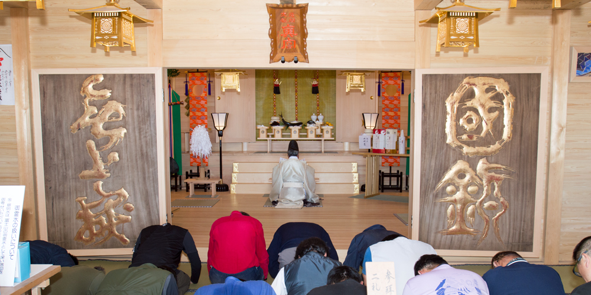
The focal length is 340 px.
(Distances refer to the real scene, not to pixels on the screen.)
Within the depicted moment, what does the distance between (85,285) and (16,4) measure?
2.79 meters

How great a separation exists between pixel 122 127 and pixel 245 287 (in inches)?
94.6

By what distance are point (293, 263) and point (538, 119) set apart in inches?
113

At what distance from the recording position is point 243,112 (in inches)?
335

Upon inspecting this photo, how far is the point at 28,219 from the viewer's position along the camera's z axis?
11.1 ft

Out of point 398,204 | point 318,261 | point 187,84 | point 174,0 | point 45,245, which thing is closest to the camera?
point 318,261

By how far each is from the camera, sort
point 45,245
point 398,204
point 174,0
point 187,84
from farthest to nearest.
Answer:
point 187,84 → point 398,204 → point 174,0 → point 45,245

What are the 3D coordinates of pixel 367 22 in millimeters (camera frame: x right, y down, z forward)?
(707, -1231, 3371)

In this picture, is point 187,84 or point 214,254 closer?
point 214,254

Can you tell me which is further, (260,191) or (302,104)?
(302,104)

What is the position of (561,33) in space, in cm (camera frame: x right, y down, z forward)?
(252, -108, 324)

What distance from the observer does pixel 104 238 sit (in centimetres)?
343

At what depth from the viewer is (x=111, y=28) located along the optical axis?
2.90 m

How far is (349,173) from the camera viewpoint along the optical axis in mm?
6734

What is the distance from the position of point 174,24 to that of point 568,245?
4469mm

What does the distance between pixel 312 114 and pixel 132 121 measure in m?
6.26

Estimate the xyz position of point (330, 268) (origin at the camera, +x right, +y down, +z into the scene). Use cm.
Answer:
(19, 67, 188)

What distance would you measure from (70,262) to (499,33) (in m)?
4.19

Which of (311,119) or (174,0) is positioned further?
(311,119)

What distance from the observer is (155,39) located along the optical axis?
3309 millimetres

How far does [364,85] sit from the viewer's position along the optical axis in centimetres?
784

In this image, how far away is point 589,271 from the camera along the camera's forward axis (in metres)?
1.76

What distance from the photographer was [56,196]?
11.2ft
